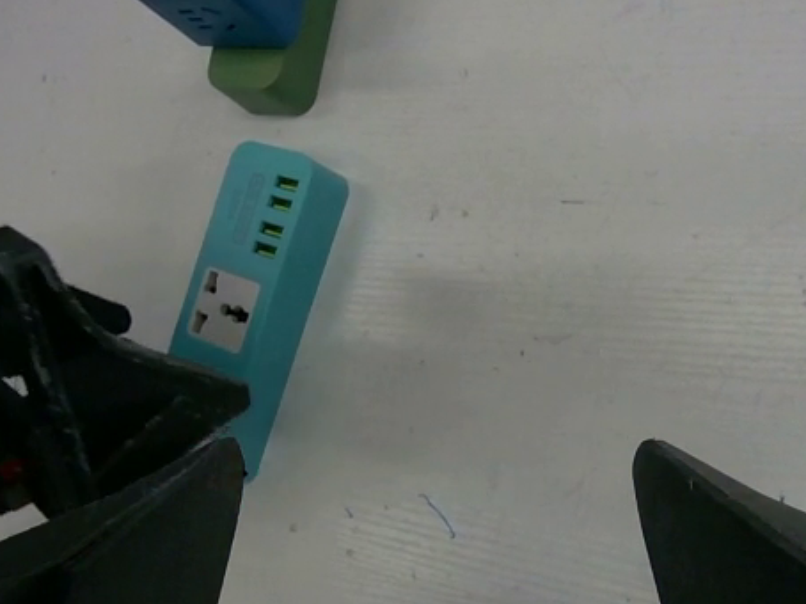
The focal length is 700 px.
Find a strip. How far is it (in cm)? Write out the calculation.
Pixel: (261, 294)
Edge pixels: (188, 287), (305, 326)
Span in the image = √((305 − 188)² + (326 − 287)²) = 123 px
Actual span ≈ 5.7 cm
Depth = focal length × actual span ÷ span in the image = 700 × 5.7 ÷ 123 = 32.4 cm
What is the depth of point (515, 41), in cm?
30.6
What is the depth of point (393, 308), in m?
0.318
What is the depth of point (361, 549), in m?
0.314
